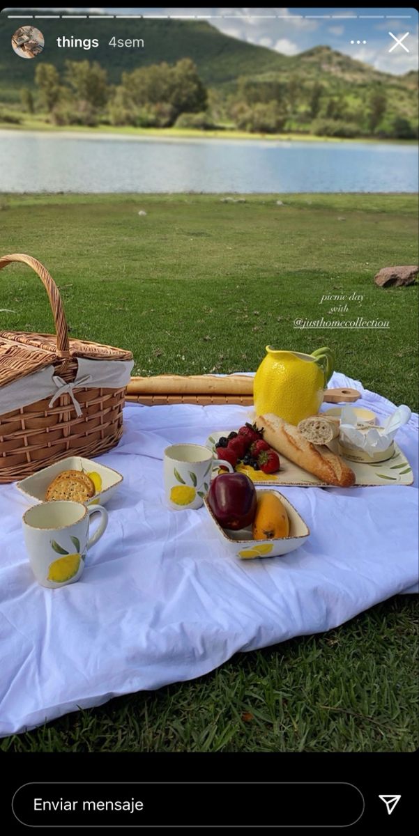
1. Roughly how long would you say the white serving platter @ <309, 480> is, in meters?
It comes to about 0.344 meters.
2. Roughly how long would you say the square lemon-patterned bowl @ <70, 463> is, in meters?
It comes to about 0.171 meters.
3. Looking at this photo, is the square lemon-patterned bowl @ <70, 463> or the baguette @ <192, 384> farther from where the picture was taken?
That's the baguette.
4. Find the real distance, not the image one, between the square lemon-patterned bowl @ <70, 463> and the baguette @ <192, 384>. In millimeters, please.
~456 millimeters
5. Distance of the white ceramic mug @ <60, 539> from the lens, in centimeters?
It's about 92.2 centimeters away.
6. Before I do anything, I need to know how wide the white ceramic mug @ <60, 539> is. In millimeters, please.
My estimate is 92 millimeters.
